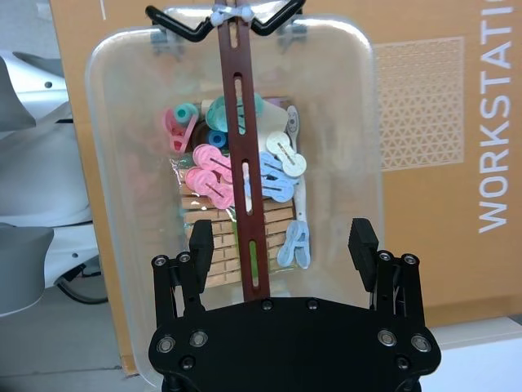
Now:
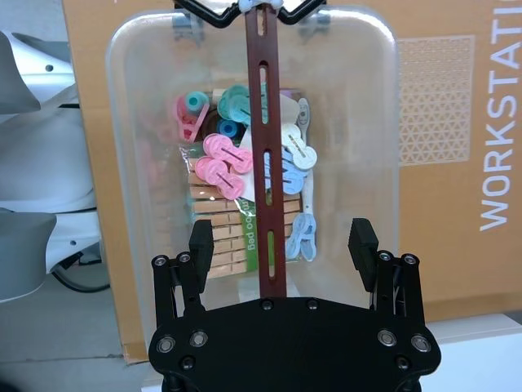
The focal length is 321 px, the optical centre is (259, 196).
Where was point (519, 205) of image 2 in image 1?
[518, 205]
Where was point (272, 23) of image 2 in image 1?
[245, 35]
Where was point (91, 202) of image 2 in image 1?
[90, 215]
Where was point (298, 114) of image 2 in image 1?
[288, 122]
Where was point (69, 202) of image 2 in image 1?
[69, 216]
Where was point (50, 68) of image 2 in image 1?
[50, 84]
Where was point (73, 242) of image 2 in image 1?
[75, 255]
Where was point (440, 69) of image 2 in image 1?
[429, 71]
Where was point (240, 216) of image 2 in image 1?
[232, 225]
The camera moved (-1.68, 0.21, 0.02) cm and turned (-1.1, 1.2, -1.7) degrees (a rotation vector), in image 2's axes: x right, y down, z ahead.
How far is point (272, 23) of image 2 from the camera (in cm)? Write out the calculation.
In image 1: (245, 35)
Lens distortion: small
With the camera's turn undone = (245, 35) rotated by (1.1, -1.2, 1.7) degrees = (243, 27)
Parallax in x = 243 − 272 = -29 px
Pixels from centre = 243 − 259 = -16 px
Depth = (focal length × move right − pixels from centre × move ahead) ÷ parallax = (321 × (-1.68) − (-16) × 0.02) ÷ (-29) = (-539.28 − (-0.32)) ÷ (-29) = -538.96 ÷ (-29) = 18.6 cm
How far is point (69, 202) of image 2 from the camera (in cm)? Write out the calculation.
In image 1: (69, 216)
Lens distortion: small
With the camera's turn undone = (69, 216) rotated by (1.1, -1.2, 1.7) degrees = (60, 204)
Parallax in x = 60 − 69 = -9 px, too small to triangulate
Depth by eye ≈ 49.8 cm
